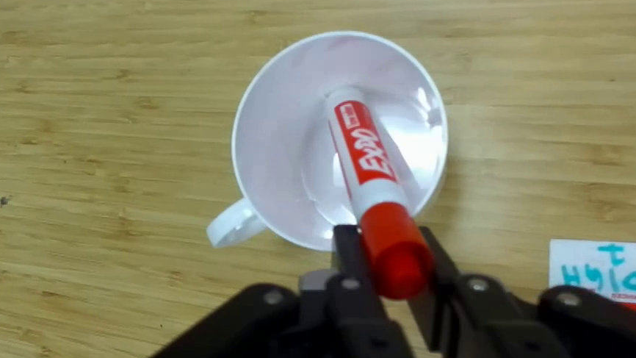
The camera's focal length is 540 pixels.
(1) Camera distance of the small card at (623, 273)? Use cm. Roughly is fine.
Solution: Approximately 22 centimetres.
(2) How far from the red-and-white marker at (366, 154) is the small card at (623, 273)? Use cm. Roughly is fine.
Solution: Approximately 13 centimetres.
